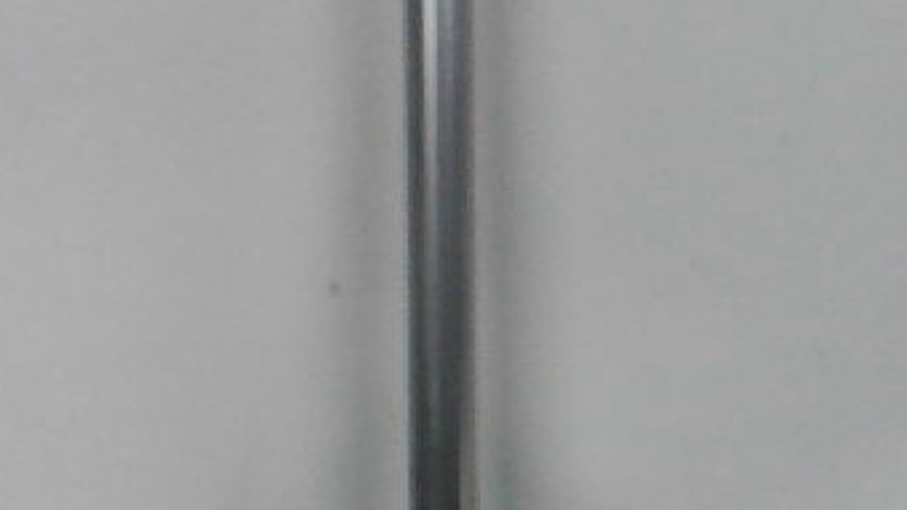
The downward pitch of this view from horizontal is 88 deg.
